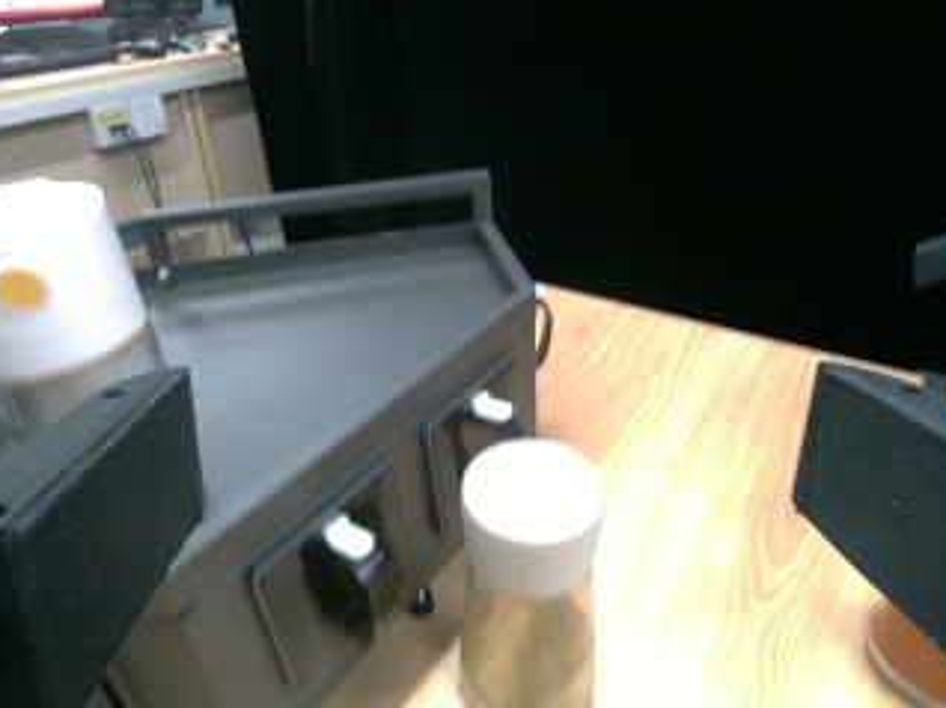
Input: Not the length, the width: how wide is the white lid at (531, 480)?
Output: 51 mm.
